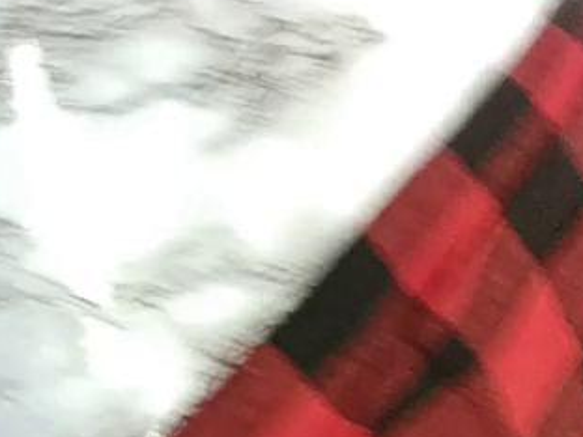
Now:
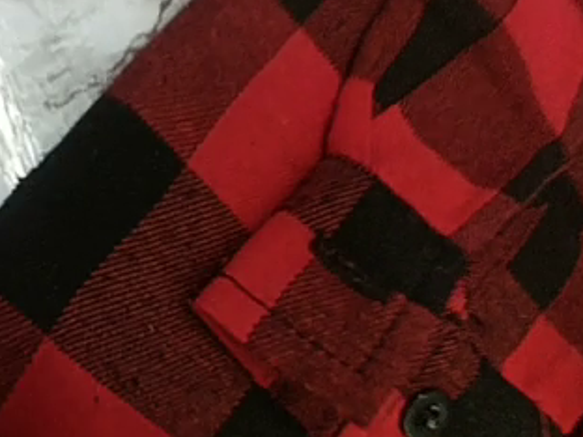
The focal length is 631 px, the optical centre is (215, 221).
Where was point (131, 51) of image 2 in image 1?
[185, 419]
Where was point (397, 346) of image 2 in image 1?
out of view
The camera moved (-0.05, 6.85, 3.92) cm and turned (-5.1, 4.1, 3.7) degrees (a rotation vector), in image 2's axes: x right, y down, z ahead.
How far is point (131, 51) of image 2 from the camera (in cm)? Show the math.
In image 1: (185, 419)
Lens distortion: too large to triangulate
Depth ≈ 11.7 cm
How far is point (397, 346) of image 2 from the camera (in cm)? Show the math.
In image 1: out of view, so can't triangulate
Depth ≈ 12.0 cm
